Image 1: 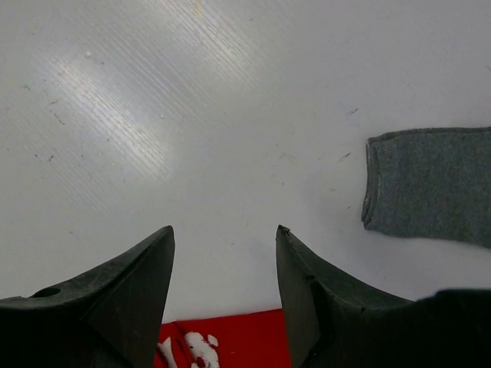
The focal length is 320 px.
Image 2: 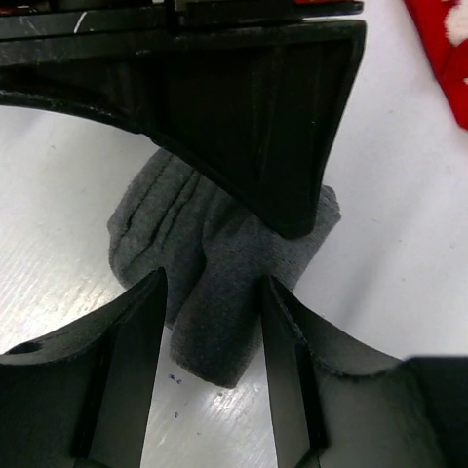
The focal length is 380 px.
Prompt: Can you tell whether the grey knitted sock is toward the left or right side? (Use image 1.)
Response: Right.

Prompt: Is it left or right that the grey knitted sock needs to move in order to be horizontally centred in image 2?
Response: Right.

